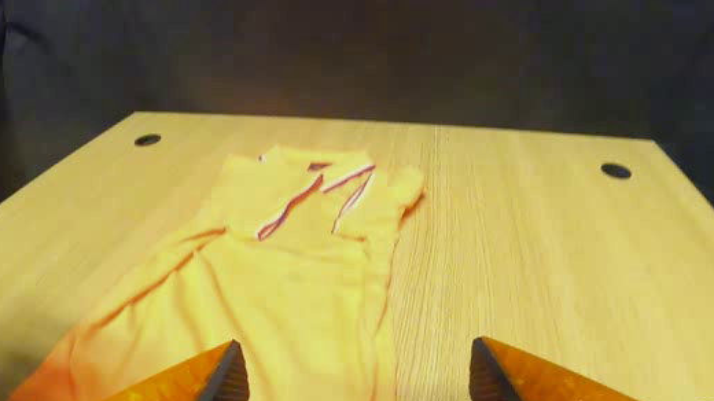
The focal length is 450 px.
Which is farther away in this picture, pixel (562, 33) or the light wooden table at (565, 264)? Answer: pixel (562, 33)
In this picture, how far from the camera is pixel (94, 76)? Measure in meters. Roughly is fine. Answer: 0.82
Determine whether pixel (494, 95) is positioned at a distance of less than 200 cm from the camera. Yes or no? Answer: Yes.
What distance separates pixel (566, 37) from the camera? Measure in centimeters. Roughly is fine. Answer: 62
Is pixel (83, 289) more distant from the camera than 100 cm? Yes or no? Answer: No.
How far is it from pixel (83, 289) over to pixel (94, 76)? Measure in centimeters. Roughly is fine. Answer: 67
